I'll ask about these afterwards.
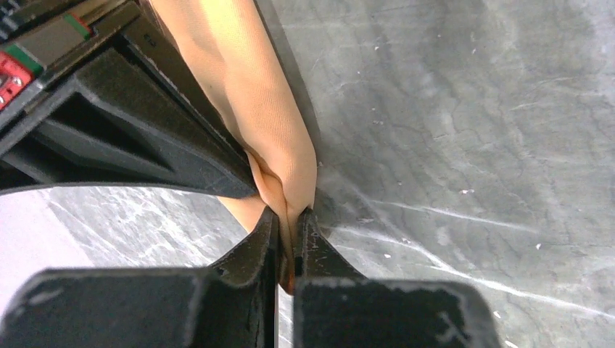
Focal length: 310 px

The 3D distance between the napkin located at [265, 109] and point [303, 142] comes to 2.1 cm.
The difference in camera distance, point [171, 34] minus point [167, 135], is 2.4 cm.
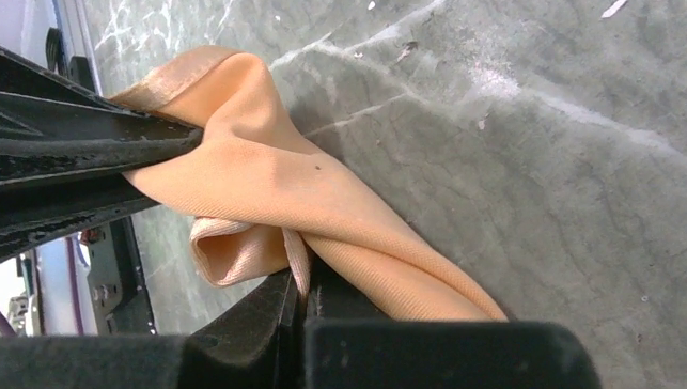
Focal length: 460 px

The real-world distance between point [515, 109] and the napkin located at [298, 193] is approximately 5.4 cm.
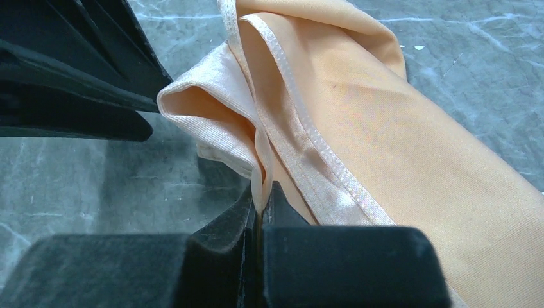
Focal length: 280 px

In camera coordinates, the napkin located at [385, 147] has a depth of 14.6 cm.
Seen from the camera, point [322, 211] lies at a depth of 14.2 cm.
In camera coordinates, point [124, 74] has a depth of 12.8 cm.
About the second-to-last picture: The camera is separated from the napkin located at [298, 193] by 10.4 cm.
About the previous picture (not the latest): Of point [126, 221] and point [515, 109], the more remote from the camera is point [126, 221].
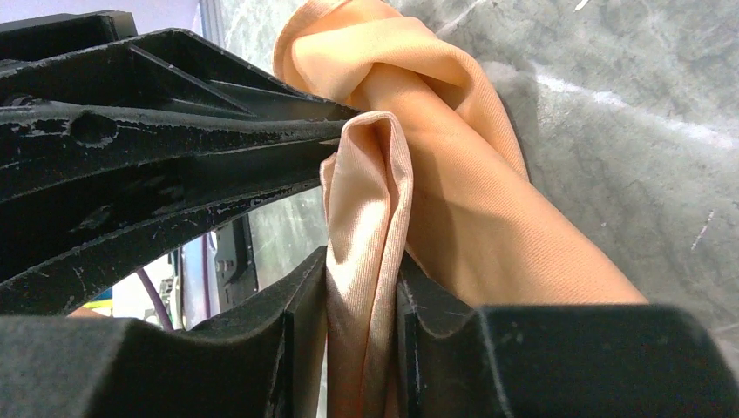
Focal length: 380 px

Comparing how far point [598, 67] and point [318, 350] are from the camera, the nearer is point [598, 67].
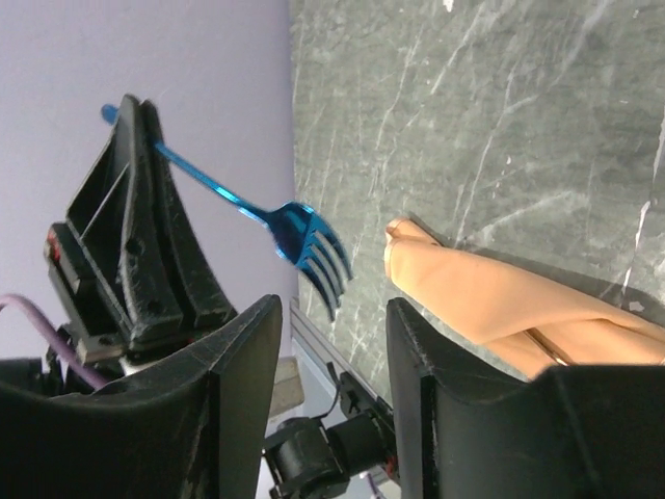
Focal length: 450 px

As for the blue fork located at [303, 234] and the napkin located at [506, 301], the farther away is the napkin.
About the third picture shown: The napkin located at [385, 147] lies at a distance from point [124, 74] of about 13.3 cm.
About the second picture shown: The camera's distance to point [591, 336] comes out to 9.9 cm.
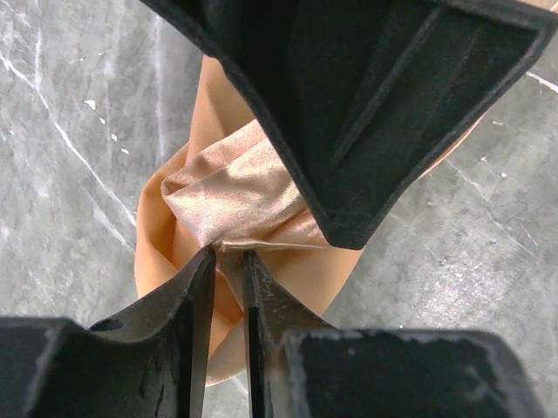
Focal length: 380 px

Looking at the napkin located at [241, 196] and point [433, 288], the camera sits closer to the napkin located at [241, 196].
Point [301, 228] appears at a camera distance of 13.4 cm.
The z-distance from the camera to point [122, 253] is 18.4 cm.
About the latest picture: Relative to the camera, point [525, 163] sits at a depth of 14.6 cm.
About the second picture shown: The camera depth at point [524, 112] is 10.7 cm.
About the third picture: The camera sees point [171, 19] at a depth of 22.4 cm.
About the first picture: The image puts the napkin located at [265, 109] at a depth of 12.5 cm.
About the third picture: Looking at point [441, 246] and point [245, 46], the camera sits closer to point [441, 246].
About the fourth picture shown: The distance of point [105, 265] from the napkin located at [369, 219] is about 8.0 cm.
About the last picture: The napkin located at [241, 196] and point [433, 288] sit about 8.8 cm from each other.
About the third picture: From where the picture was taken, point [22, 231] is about 17.7 cm away.
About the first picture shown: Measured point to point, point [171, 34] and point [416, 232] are 13.3 cm apart.
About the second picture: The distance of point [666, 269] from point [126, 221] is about 31.5 cm.
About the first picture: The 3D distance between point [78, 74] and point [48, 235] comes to 45.5 cm.
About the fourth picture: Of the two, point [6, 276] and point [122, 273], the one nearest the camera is point [6, 276].
